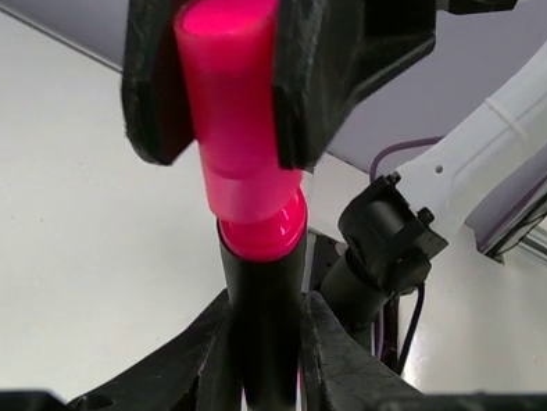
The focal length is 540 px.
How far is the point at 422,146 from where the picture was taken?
2.502 ft

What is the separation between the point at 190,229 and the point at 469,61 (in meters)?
0.414

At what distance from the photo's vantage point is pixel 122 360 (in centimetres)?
39.8

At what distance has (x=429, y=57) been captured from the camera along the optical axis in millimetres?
692

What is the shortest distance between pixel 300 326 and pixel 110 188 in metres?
0.447

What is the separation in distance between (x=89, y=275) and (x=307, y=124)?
1.318ft

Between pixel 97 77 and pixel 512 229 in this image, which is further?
pixel 512 229

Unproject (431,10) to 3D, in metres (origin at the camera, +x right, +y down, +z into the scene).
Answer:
(0.038, -0.047, 0.134)

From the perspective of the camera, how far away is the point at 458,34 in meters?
0.672

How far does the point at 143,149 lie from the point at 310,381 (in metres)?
0.044

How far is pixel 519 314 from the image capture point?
709mm

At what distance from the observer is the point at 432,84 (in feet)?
2.328

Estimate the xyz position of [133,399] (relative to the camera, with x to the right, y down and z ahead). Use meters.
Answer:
(-0.020, 0.027, 0.075)

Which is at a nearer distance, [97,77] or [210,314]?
[210,314]

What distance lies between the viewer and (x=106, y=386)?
7.8 centimetres

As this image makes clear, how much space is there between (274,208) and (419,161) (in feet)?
1.277

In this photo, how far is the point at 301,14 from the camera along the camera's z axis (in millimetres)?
77

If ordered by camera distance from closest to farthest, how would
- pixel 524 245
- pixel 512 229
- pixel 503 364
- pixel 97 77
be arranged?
pixel 503 364
pixel 97 77
pixel 512 229
pixel 524 245

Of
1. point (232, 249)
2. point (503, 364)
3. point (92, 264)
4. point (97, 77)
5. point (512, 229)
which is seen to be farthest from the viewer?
point (512, 229)

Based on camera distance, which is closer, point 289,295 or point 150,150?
point 150,150

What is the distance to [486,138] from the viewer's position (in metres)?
0.434

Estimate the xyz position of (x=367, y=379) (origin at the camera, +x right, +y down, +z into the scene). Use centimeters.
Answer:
(1.5, 2.7, 8.3)

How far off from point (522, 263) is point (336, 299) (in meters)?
0.453
